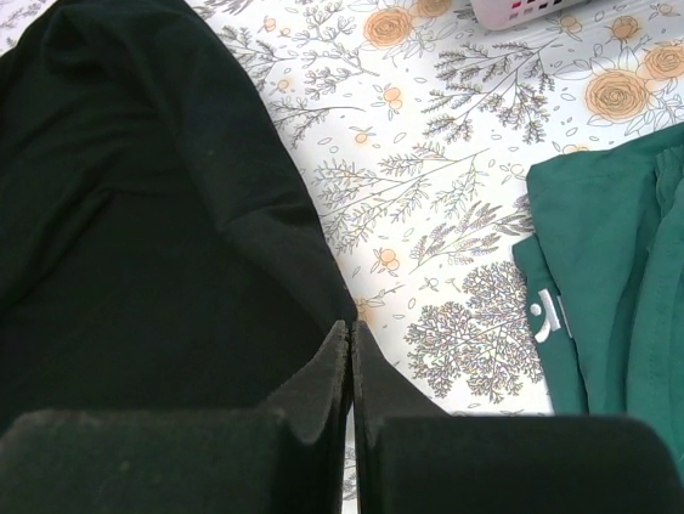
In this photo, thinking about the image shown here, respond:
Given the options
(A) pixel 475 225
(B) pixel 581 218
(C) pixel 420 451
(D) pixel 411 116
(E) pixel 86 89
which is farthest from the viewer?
(E) pixel 86 89

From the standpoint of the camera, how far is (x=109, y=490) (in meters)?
0.031

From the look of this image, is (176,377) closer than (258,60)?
Yes

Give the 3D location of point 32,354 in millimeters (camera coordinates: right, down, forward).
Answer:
(-244, 77, 377)

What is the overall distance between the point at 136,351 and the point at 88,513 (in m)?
0.354

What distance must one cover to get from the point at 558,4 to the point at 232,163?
0.255 metres

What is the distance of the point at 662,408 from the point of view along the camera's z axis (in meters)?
0.233

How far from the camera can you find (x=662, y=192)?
10.47 inches

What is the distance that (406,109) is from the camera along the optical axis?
36.1 cm

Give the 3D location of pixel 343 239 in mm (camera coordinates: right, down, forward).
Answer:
(1, -12, 341)

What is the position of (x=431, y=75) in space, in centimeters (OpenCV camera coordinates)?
(6.9, -13.8, 36.4)

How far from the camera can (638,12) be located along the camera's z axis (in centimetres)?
33.6

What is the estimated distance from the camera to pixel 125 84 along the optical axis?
419 millimetres

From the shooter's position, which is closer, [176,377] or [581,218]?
[581,218]

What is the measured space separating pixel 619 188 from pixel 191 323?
29.7 cm

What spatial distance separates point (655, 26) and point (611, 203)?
0.153 metres

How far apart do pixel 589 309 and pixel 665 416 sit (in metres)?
0.063

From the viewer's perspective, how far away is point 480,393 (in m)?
0.285

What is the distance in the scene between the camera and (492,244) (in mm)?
312

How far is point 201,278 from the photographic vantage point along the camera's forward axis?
358mm

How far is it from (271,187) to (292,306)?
0.094 m

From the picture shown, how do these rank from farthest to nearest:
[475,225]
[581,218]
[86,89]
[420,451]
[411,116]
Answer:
[86,89] > [411,116] > [475,225] > [581,218] > [420,451]
